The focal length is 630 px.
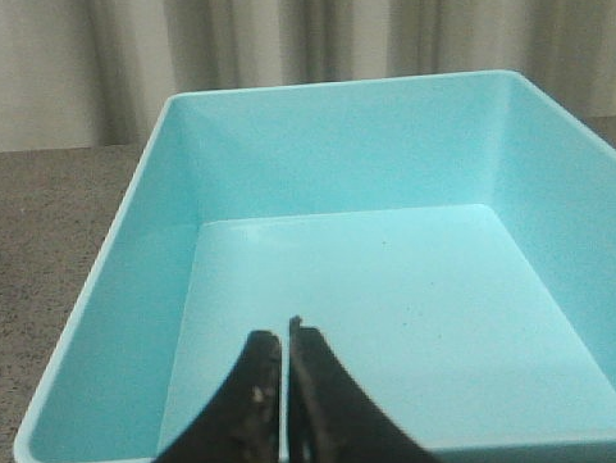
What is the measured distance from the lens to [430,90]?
43.0cm

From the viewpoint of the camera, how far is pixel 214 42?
618mm

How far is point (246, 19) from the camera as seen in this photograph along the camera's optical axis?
596mm

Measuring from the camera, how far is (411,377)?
1.056 feet

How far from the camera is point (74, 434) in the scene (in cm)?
19.8

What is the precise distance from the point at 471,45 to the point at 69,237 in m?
0.421

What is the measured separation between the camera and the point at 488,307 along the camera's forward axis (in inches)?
14.56

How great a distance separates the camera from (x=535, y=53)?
0.635 metres

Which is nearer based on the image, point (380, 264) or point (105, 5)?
point (380, 264)

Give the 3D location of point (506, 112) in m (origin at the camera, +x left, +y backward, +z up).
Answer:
(-0.133, -0.431, 0.080)

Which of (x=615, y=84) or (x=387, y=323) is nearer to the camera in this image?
(x=387, y=323)

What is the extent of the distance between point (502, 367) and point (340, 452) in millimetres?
275

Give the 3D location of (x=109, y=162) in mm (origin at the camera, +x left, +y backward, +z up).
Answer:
(188, -590, 65)

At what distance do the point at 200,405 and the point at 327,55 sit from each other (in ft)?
1.376

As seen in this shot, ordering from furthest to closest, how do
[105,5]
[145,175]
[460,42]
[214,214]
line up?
[460,42] → [105,5] → [214,214] → [145,175]

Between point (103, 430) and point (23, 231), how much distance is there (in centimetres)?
30.8

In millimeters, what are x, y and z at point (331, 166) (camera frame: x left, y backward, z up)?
(-16, -450, 47)

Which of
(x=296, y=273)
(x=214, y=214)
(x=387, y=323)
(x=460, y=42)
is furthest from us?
(x=460, y=42)

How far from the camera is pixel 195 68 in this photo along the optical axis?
0.607 meters

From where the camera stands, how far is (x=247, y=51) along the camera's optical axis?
2.009ft

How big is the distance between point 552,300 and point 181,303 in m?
0.215

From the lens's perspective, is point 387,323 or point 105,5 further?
point 105,5

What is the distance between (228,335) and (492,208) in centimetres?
22.2
